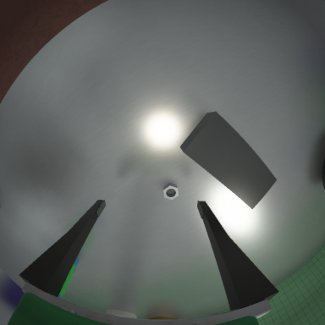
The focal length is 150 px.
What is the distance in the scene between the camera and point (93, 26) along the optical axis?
0.090 m

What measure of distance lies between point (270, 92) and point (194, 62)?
83 mm

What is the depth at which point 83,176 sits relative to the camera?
13.2cm

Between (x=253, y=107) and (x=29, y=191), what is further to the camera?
(x=29, y=191)

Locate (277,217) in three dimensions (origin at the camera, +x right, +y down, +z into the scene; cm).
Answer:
(15.9, 7.6, 15.2)

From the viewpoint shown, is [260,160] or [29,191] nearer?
[260,160]

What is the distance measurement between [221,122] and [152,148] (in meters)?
0.061

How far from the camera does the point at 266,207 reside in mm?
146

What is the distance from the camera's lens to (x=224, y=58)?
0.102 m

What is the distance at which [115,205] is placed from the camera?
14.2 centimetres

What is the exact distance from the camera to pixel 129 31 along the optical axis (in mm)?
94

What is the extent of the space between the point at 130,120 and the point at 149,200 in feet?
0.249

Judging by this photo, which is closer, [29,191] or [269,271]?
[29,191]

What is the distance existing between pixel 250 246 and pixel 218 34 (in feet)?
0.867

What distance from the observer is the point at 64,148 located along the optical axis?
124mm

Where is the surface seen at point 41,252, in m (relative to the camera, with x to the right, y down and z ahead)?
(-0.229, 0.169, 0.177)

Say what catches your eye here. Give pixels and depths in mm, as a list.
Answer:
- nut (170,195): 135 mm
- block (228,158): 106 mm

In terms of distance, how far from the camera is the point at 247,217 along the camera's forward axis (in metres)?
0.149
